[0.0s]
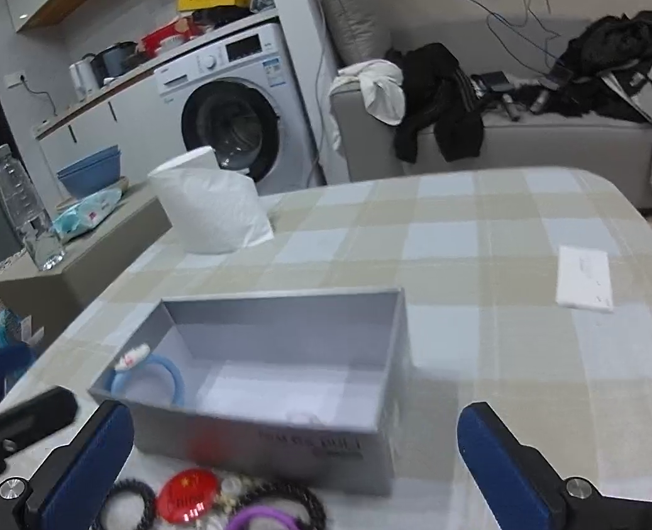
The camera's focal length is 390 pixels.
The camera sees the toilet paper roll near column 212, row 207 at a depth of 464 millimetres.
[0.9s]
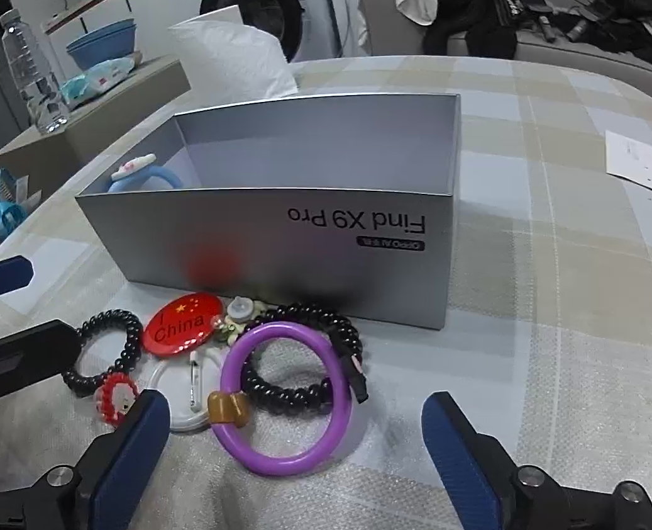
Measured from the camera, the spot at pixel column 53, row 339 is 103 millimetres away.
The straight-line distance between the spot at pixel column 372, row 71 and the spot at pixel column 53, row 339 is 447 millimetres.
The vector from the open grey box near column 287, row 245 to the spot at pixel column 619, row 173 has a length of 242 millimetres.
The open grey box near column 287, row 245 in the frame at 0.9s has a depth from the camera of 145 millimetres.
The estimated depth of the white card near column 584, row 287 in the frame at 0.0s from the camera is 260 millimetres.
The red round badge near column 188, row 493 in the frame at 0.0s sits 182 millimetres from the camera.
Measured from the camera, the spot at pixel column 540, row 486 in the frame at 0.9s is 63 millimetres away.
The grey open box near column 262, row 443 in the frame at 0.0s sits 165 millimetres from the camera.
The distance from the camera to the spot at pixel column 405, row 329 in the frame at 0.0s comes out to 212 millimetres.
